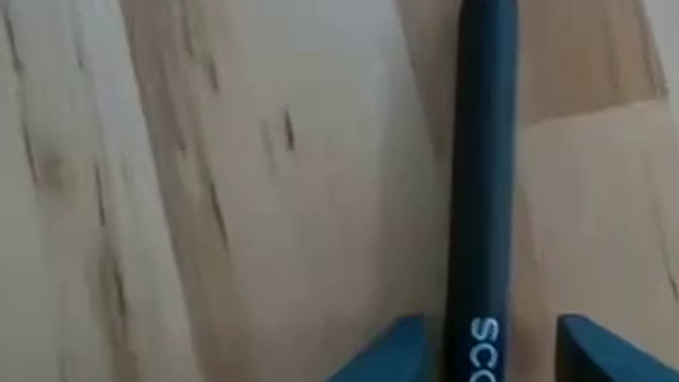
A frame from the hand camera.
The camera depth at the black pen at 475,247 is 102 mm.
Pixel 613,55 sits 114 mm from the camera.
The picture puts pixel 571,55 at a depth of 114 mm.
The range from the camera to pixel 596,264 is 109 mm.
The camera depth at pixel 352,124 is 112 mm.
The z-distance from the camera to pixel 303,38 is 114 mm.
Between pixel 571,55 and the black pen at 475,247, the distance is 39 mm.
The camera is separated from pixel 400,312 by 108 mm.
